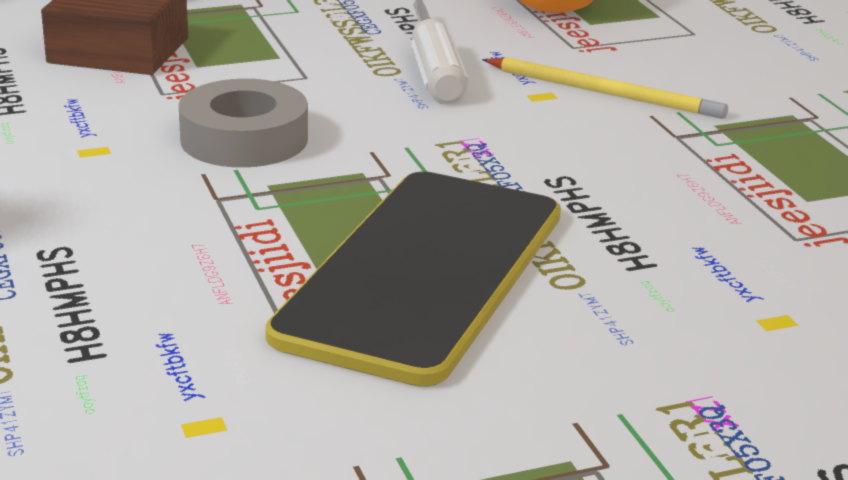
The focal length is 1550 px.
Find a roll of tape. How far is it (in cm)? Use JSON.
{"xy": [243, 122], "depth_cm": 72.5}
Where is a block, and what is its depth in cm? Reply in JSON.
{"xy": [114, 33], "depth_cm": 81.1}
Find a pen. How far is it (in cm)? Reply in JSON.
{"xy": [611, 87], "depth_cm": 80.9}
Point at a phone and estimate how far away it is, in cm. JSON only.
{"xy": [416, 279], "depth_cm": 62.4}
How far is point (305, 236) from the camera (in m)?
0.670
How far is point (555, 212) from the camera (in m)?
0.680
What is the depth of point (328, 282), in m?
0.620
